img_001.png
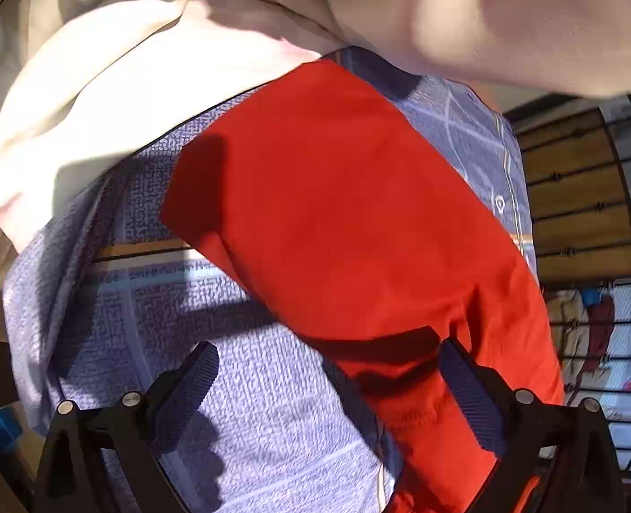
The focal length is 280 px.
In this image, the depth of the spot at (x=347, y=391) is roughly 0.202 m.
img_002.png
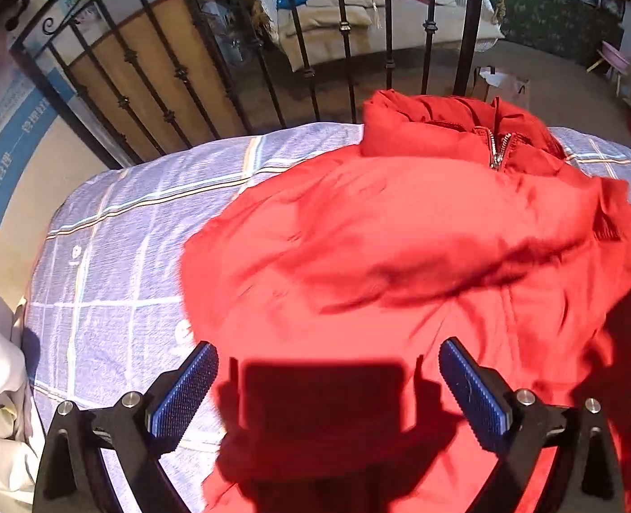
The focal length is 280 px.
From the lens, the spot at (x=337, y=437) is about 0.155 m away.
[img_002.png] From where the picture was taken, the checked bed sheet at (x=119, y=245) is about 0.339 m away.
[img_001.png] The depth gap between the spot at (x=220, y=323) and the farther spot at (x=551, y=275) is 0.416 m.
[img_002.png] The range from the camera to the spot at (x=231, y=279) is 0.208 m.
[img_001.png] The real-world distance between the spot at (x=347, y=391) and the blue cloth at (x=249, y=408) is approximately 0.081 m.
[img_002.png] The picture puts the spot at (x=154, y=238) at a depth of 0.332 m.
